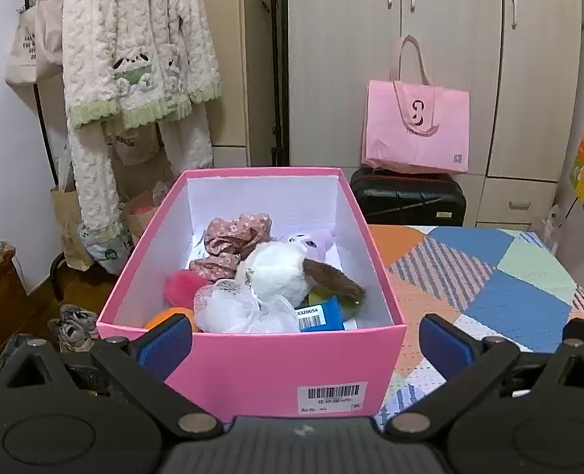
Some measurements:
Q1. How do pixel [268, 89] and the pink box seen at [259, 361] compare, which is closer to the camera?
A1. pink box seen at [259, 361]

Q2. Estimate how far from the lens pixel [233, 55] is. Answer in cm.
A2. 113.5

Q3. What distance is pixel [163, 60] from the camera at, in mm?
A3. 912

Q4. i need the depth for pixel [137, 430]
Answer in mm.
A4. 53

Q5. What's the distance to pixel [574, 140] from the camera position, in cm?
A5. 100.7

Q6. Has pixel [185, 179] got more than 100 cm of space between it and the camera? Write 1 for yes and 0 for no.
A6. 0

